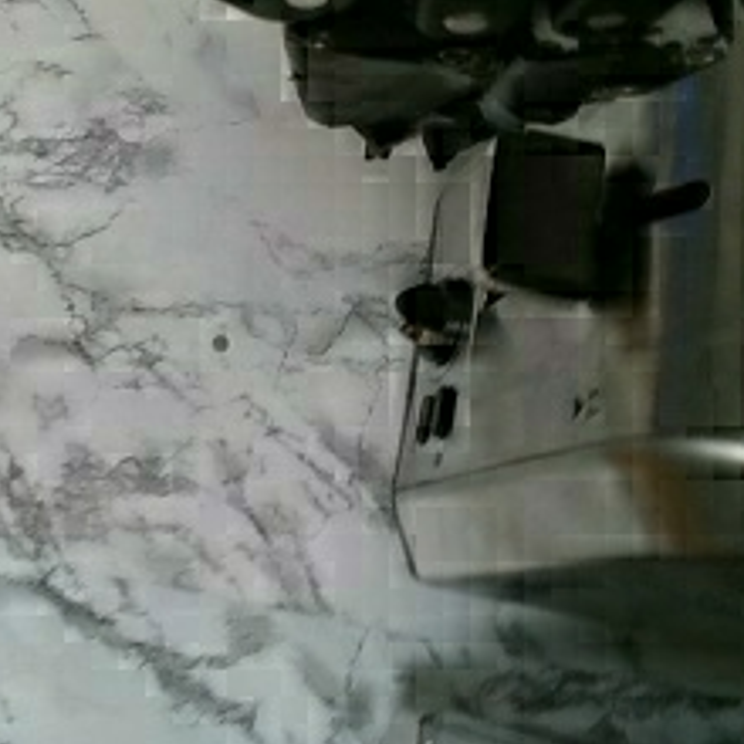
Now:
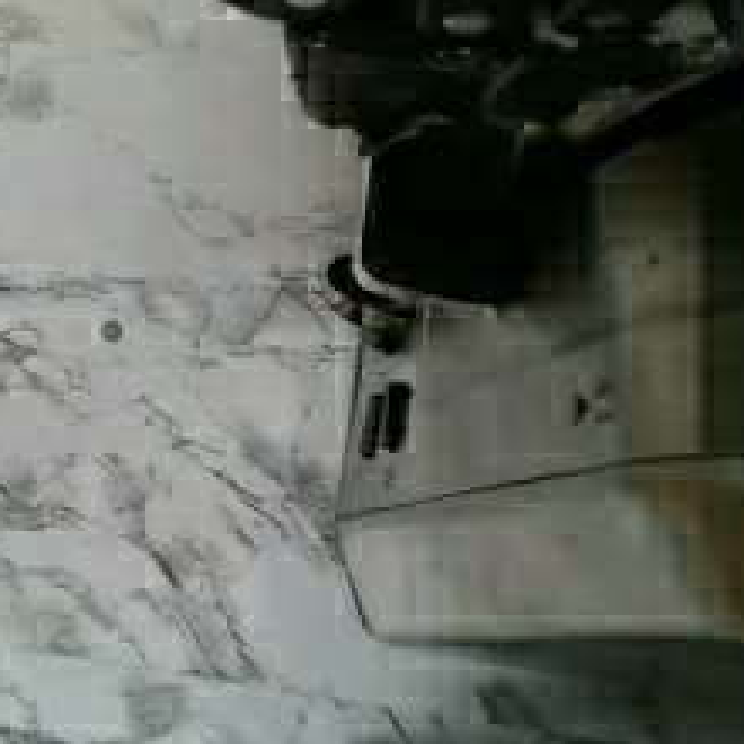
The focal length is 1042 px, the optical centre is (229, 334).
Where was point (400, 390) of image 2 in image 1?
[449, 392]
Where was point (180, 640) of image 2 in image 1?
[270, 582]
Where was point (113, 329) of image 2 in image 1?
[221, 342]
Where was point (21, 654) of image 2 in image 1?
[152, 588]
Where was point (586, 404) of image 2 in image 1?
[581, 404]
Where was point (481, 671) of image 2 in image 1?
[501, 613]
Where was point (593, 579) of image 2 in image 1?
[583, 521]
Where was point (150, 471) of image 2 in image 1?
[248, 452]
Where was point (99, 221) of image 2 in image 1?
[211, 257]
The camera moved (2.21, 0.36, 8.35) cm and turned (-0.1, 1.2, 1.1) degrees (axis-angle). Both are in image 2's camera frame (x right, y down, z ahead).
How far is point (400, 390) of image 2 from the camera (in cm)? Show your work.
Match in image 1: (449, 392)
Lens distortion: small
Corrected for the turn = (449, 392) rotated by (0.1, -1.2, -1.1) degrees = (427, 386)
Parallax in x = 427 - 400 = 27 px
Pixels from centre = 427 - 229 = 198 px
Depth = (focal length * move right - pixels from centre * move ahead) / parallax = (1042 * 2.21 - 198 * 8.35) / 27 = (2302.82 - 1653.3) / 27 = 649.52 / 27 = 24.1 cm
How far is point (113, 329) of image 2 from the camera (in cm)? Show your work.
Match in image 1: (221, 342)
Lens distortion: small
Corrected for the turn = (221, 342) rotated by (0.1, -1.2, -1.1) degrees = (199, 341)
Parallax in x = 199 - 113 = 86 px
Pixels from centre = 199 - 229 = -30 px
Depth = (focal length * move right - pixels from centre * move ahead) / parallax = (1042 * 2.21 - (-30) * 8.35) / 86 = (2302.82 - (-250.5)) / 86 = 2553.32 / 86 = 29.7 cm
